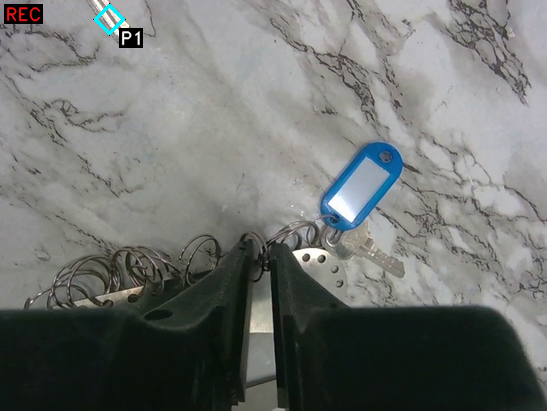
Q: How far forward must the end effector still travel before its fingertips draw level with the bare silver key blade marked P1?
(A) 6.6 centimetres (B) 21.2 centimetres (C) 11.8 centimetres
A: (A) 6.6 centimetres
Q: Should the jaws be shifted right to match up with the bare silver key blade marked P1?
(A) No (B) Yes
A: (A) No
